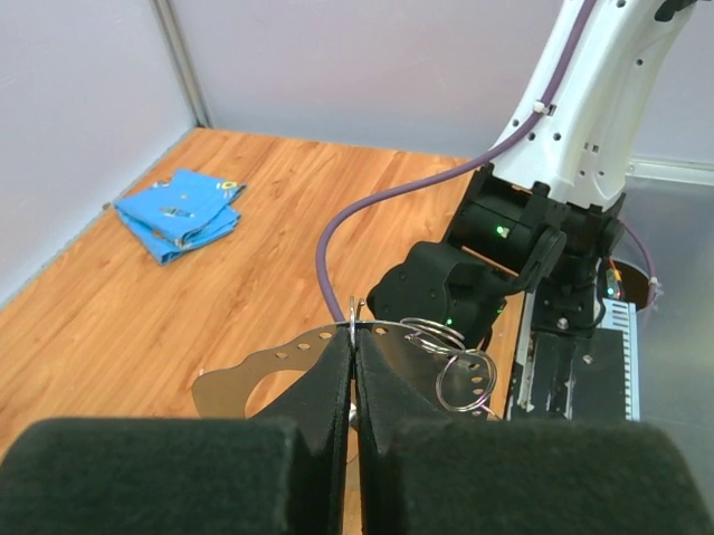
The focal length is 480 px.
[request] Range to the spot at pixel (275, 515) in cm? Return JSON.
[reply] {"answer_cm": 3.4}
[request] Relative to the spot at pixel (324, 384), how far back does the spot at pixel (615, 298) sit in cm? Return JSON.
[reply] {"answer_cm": 51.2}
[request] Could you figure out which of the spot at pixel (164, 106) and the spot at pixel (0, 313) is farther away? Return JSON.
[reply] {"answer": "spot at pixel (164, 106)"}
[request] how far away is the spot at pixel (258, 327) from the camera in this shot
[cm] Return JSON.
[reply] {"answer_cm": 62.8}
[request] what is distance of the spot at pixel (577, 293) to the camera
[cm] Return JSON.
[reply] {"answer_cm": 60.1}
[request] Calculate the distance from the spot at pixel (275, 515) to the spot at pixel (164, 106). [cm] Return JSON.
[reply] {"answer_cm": 106.4}
